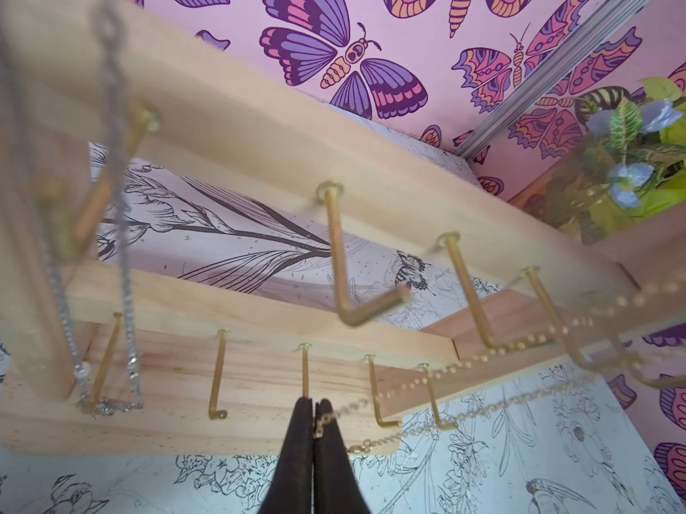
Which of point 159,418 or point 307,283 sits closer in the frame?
point 159,418

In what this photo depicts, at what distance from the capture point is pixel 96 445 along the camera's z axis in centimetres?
13.8

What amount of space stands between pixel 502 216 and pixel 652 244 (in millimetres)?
83

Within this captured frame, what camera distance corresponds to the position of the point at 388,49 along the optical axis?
18.95 inches

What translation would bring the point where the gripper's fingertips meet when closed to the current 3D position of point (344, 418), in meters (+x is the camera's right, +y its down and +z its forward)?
(0.009, 0.063, 0.120)

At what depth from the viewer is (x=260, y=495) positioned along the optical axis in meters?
0.172

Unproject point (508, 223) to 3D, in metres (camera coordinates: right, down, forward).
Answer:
(0.051, -0.010, 0.096)

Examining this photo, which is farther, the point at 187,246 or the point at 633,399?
the point at 633,399

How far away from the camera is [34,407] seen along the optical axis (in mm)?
129

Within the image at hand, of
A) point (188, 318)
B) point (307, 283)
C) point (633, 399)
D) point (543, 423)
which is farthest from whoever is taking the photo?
point (633, 399)

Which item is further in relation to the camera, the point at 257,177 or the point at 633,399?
the point at 633,399

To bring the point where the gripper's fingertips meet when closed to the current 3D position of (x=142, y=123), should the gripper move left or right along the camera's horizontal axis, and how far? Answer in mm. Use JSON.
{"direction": "left", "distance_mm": 30}

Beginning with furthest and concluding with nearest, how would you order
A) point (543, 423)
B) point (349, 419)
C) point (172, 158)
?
point (543, 423), point (349, 419), point (172, 158)

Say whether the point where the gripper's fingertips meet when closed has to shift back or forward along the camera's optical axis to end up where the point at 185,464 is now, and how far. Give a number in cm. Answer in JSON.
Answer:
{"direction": "forward", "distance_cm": 6.2}

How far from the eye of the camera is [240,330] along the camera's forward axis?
0.119m

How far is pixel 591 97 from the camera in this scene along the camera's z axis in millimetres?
497

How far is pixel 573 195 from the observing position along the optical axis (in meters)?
0.415

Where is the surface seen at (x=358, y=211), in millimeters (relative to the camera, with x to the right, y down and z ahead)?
(4, -12, 81)

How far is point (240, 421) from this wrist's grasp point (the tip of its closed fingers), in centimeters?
11.0

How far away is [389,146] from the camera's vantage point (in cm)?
8.0

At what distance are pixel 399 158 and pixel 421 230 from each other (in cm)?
2.2

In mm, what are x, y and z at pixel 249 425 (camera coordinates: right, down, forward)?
(-60, 100, 180)

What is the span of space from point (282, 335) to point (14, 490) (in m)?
0.140

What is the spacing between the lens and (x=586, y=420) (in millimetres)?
414

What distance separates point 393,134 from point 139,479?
22.49 inches

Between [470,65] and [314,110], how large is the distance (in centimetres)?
62.4

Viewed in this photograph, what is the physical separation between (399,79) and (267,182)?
1.823ft
